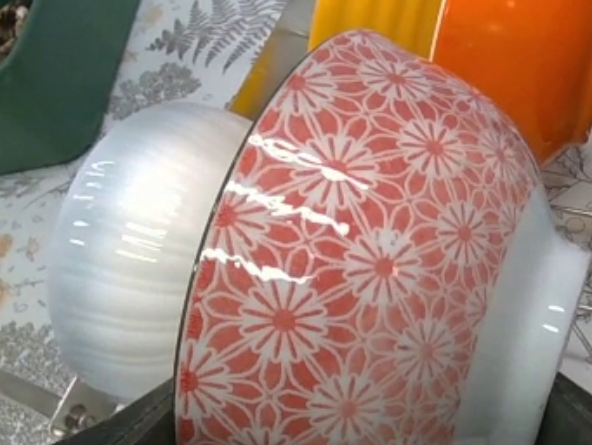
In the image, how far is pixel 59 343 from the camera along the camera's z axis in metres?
0.23

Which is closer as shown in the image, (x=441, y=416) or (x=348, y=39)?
(x=441, y=416)

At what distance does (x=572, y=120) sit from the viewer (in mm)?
242

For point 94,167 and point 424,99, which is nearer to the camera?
point 424,99

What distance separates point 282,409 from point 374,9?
0.17 meters

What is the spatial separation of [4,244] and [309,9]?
0.26 meters

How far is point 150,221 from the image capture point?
0.21 metres

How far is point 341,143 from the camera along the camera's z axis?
4.52 inches

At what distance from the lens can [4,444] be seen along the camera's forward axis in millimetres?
379

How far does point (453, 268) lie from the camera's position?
0.11 meters

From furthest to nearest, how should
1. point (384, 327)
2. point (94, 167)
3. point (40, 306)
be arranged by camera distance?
point (40, 306)
point (94, 167)
point (384, 327)

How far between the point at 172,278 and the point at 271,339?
11.0 cm

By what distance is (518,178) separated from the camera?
124 millimetres

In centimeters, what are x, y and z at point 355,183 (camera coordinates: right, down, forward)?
(1.0, -0.6, 11.2)

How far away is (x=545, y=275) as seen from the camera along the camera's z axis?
0.12 m

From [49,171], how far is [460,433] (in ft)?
1.42

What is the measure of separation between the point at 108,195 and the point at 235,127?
0.05 metres

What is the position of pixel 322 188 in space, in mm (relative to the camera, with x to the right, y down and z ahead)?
(4, -5, 111)

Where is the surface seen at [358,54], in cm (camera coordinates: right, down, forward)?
(1.2, -3.1, 13.2)

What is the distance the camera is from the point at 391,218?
0.361 feet

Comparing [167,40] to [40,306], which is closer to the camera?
[40,306]

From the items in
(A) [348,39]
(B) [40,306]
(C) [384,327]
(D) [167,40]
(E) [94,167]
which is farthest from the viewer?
(D) [167,40]
